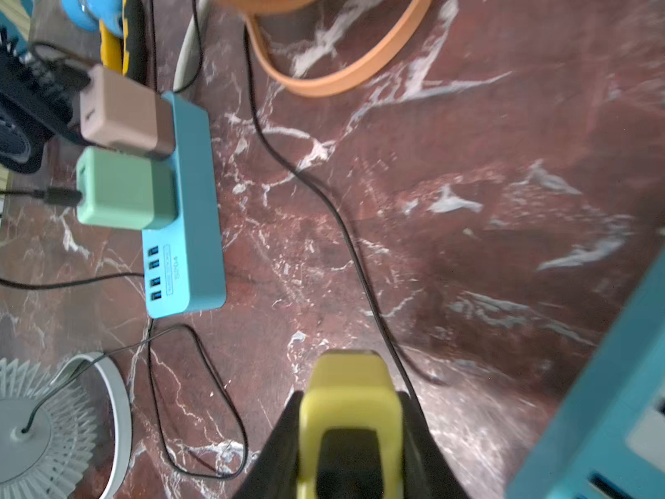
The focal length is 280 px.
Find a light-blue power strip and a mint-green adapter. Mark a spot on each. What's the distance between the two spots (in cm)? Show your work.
Light-blue power strip: pixel (182, 250), depth ≈ 19.6 cm
Mint-green adapter: pixel (126, 186), depth ≈ 17.6 cm
Offset across the image ≈ 4.4 cm
Depth offset = 19.6 − 17.6 = 2.0 cm
Straight-line distance = √(offset across the image² + depth offset²) = √(4.4² + 2.0²) = 4.8 cm
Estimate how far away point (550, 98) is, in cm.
13.5
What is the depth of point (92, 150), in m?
0.166
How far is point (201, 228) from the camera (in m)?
0.208
